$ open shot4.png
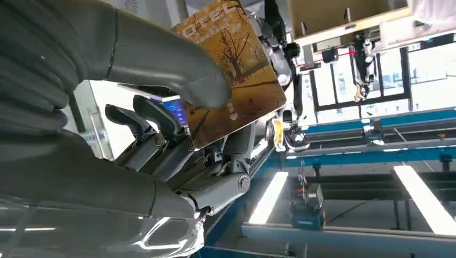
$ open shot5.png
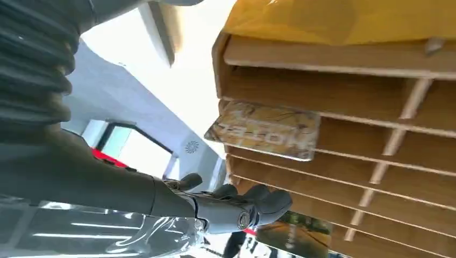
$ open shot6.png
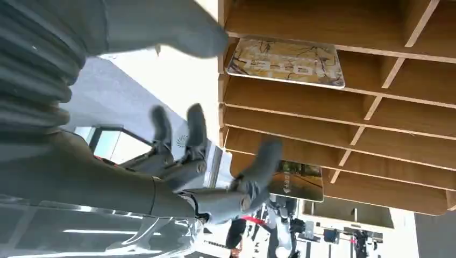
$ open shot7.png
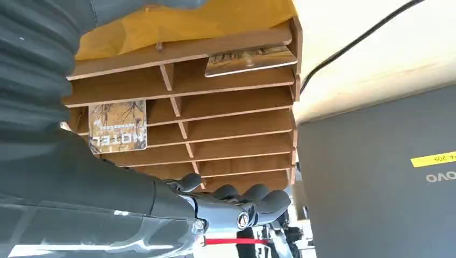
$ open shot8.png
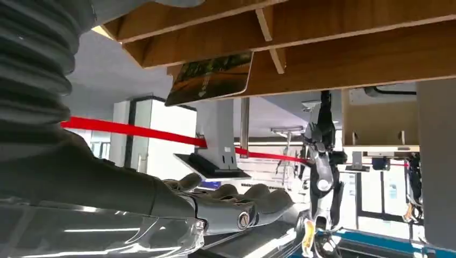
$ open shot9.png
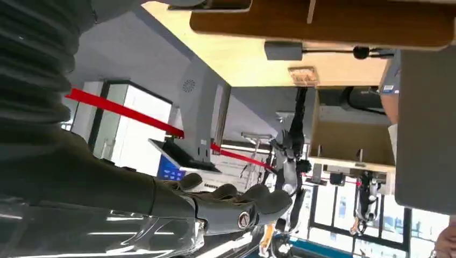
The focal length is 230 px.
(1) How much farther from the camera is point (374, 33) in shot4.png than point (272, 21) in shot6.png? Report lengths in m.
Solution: 3.33
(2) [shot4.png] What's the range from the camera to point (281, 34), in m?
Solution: 1.82
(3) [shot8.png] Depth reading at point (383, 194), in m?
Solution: 6.61
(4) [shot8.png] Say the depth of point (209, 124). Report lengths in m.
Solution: 1.46
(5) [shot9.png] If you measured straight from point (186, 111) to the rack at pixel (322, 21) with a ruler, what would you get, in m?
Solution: 1.35
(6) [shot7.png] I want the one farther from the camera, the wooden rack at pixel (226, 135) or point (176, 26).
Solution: wooden rack at pixel (226, 135)
